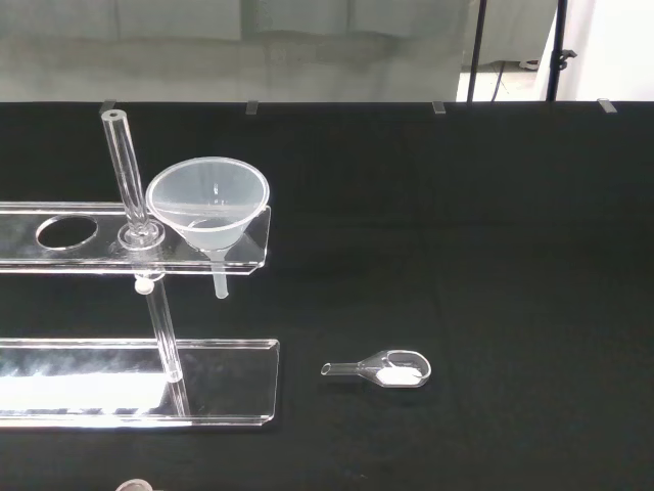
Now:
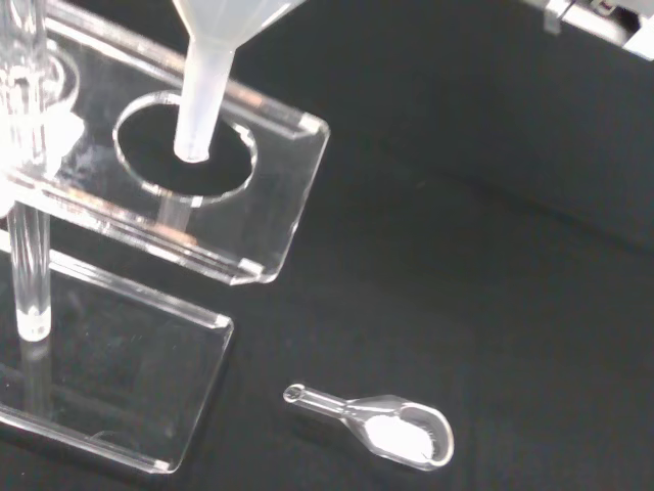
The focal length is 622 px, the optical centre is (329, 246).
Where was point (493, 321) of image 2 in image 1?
[443, 295]
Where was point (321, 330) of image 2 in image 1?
[334, 332]
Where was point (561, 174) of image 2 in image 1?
[471, 195]
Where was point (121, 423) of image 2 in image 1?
[234, 408]
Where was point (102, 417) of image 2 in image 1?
[223, 408]
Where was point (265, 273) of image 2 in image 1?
[259, 270]
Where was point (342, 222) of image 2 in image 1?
[330, 270]
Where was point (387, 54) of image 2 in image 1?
[333, 165]
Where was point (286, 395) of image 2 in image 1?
[322, 371]
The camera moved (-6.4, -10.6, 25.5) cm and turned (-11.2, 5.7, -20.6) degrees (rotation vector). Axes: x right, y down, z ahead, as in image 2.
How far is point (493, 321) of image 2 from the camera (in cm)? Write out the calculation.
Match in image 1: (443, 295)
Lens distortion: small
Corrected for the turn = (443, 295) rotated by (11.2, -5.7, 20.6) degrees = (378, 201)
Shift in y = 201 - 321 = -120 px
Pixels from centre = 201 - 246 = -45 px
Depth = (focal length * move down - pixels from centre * move ahead) / shift = (622 * (-10.6) - (-45) * 25.5) / (-120) = (-6593.2 - (-1147.5)) / (-120) = -5445.7 / (-120) = 45.4 cm
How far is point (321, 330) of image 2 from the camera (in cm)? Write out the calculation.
Match in image 1: (334, 332)
Lens distortion: small
Corrected for the turn = (334, 332) rotated by (11.2, -5.7, 20.6) degrees = (264, 198)
Shift in y = 198 - 330 = -132 px
Pixels from centre = 198 - 246 = -48 px
Depth = (focal length * move down - pixels from centre * move ahead) / shift = (622 * (-10.6) - (-48) * 25.5) / (-132) = (-6593.2 - (-1224)) / (-132) = -5369.2 / (-132) = 40.7 cm
